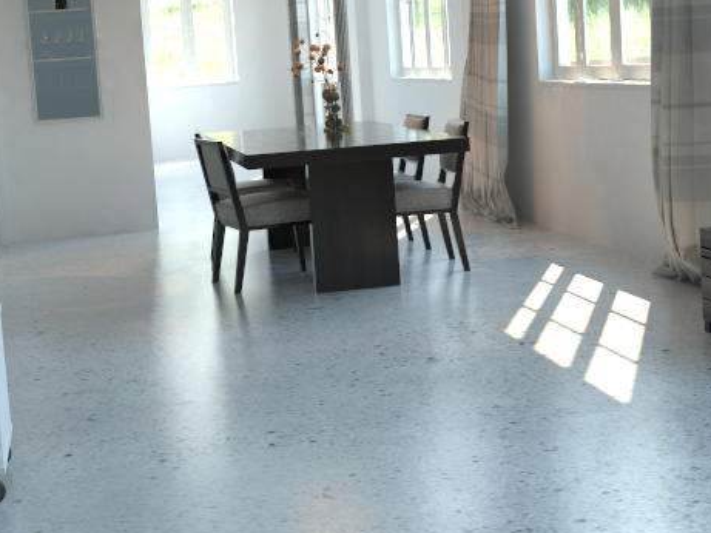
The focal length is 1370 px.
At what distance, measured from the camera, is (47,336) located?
6.15 metres

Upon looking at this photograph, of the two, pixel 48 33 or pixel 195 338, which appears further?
pixel 48 33

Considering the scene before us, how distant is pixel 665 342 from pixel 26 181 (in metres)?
5.65

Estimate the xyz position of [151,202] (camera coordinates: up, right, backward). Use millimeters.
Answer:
(462, -1469, -9810)

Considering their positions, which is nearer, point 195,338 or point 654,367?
point 654,367

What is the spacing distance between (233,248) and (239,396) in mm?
3786

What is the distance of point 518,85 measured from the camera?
348 inches

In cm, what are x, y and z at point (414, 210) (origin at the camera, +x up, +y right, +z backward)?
(29, 30, -709)

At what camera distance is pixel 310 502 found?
144 inches

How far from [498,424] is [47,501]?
140 cm

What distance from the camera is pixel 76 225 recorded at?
31.9 feet

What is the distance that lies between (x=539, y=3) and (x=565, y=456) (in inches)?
196

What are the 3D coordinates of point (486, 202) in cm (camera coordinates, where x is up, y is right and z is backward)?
(43, 87, -914)

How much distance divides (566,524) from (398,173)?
484cm

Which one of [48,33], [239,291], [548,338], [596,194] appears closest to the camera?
[548,338]

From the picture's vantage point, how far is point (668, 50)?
6.02 metres

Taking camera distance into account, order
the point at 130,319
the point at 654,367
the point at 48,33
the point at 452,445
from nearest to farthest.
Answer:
the point at 452,445, the point at 654,367, the point at 130,319, the point at 48,33

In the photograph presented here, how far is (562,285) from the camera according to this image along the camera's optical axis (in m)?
6.59

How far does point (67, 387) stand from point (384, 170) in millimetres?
2253

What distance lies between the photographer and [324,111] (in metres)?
7.88

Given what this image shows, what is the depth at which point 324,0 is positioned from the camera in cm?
1554

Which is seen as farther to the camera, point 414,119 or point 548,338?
point 414,119

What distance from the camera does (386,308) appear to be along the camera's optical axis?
20.7 feet
